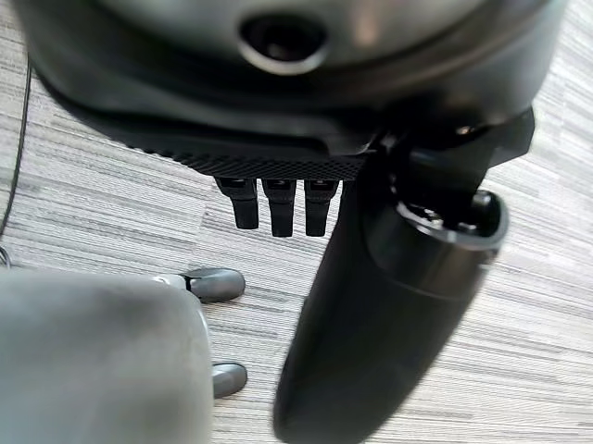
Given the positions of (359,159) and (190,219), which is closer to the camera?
(359,159)

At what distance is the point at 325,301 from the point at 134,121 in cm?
5.2

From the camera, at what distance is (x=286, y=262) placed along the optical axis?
2.033 ft

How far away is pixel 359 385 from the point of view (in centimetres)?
6.4

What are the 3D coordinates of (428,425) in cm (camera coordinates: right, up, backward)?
(30.9, -50.2, -73.3)

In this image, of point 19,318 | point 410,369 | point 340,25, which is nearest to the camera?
point 340,25

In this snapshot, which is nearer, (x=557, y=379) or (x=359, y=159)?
(x=359, y=159)

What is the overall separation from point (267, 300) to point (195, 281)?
15.6 cm

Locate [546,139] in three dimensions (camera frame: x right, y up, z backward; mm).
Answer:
(696, 277, -826)

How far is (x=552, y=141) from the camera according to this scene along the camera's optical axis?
0.832 metres

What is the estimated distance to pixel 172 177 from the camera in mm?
552

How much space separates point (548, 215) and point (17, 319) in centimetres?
109.9

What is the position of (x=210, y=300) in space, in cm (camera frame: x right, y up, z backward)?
(-19.4, -13.2, -54.9)

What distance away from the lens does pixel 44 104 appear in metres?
0.493

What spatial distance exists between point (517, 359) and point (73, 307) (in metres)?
1.032

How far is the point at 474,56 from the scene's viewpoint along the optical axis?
1.62 inches

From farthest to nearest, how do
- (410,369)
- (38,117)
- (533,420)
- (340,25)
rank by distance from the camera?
1. (533,420)
2. (38,117)
3. (410,369)
4. (340,25)

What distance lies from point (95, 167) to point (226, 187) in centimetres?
53.6

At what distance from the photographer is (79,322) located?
0.124 metres

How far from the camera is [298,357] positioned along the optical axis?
2.64 inches

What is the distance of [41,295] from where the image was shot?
0.119m

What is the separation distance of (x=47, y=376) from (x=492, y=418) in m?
1.020

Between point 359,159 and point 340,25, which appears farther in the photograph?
point 359,159
